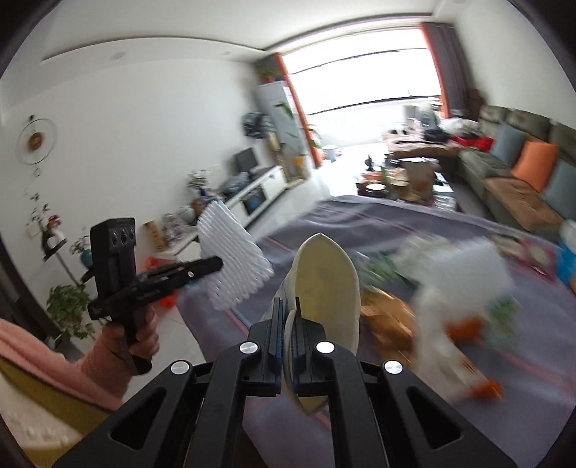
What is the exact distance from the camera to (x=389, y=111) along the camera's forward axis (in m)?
3.576

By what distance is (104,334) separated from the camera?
16.3 centimetres

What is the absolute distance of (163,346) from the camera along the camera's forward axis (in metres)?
1.289

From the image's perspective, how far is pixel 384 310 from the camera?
0.201m

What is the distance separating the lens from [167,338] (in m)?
1.350

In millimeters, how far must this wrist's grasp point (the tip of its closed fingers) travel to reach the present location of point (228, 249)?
95

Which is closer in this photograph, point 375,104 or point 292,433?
point 292,433

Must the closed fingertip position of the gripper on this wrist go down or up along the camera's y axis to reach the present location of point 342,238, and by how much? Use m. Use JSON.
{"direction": "up", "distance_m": 0.052}

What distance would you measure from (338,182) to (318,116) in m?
2.550

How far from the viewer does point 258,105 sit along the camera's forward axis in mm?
3125

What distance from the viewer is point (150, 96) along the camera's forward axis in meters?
1.581

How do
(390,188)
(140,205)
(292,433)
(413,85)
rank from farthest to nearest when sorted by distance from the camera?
(413,85) > (140,205) > (390,188) > (292,433)

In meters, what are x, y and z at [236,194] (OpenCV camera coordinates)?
(-0.512, -0.568, 2.288)

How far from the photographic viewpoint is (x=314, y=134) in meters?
3.352

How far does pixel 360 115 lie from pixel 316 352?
504.5 centimetres

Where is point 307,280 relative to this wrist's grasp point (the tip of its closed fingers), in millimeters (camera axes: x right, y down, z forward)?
(13, -16, 8)

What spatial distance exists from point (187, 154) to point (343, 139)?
349.8cm

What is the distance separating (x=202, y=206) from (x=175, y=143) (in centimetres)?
77.4

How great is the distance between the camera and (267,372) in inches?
2.75

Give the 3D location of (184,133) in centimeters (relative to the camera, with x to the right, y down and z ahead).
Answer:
(-109.3, -125.3, 200.5)

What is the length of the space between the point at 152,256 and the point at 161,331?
0.685m

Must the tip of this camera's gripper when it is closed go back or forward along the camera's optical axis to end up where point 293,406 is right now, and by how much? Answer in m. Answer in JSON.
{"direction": "forward", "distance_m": 0.044}

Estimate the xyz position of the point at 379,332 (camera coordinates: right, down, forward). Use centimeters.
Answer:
(9.3, 8.3, 19.2)

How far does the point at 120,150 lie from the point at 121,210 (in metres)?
0.556

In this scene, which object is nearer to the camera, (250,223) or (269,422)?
(269,422)

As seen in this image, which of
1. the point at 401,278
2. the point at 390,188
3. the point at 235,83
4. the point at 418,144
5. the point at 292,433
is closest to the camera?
the point at 292,433

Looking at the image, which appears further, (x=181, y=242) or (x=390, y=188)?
(x=181, y=242)
